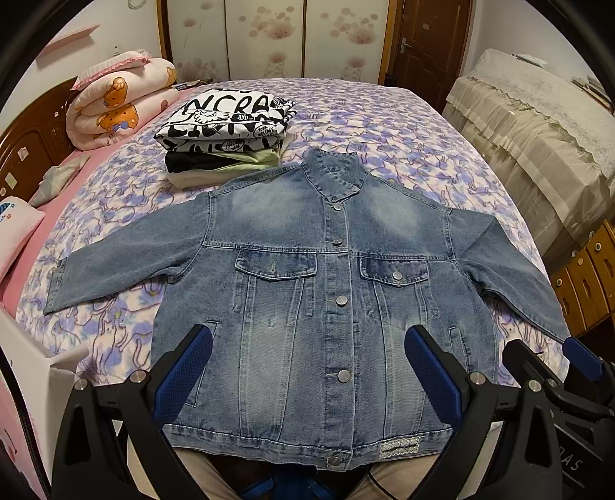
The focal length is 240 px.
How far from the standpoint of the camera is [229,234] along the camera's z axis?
15.61 inches

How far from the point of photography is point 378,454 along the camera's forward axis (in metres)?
0.231

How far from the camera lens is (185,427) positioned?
0.731 ft

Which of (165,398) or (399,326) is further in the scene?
(399,326)

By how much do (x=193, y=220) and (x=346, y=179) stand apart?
33.6 cm

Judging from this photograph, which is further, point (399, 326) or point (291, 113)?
point (291, 113)

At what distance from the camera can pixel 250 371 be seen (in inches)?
10.72

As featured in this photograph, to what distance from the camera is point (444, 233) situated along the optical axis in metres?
0.413

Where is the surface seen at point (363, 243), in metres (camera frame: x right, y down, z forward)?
(0.100, -0.031, 0.401)

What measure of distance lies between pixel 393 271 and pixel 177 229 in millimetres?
402

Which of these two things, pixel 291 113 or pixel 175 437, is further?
pixel 291 113

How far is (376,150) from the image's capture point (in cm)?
59.0

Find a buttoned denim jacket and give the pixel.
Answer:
(326, 308)

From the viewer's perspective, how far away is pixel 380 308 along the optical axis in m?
0.326

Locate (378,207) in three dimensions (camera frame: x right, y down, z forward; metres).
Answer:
(0.147, -0.108, 0.454)

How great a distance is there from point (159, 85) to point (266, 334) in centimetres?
145.0

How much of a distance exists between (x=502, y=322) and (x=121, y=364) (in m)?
0.647

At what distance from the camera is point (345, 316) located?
31.8 centimetres
